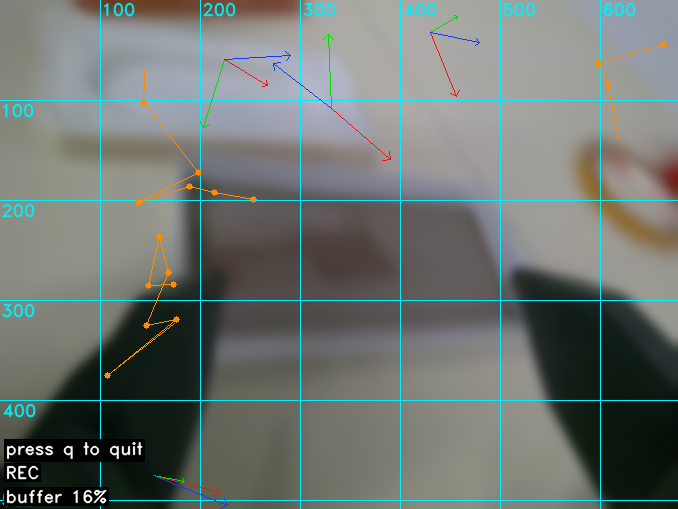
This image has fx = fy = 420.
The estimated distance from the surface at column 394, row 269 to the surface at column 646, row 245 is 24.1 cm.
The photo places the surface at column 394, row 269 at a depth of 22.0 cm.
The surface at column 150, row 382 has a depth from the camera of 6.3 cm.
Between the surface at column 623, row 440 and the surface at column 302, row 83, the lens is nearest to the surface at column 623, row 440.
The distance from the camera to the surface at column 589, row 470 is 7.1 cm.
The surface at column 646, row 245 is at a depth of 32.6 cm.
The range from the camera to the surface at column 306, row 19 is 33.9 cm.
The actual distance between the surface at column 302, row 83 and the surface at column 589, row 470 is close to 27.3 cm.
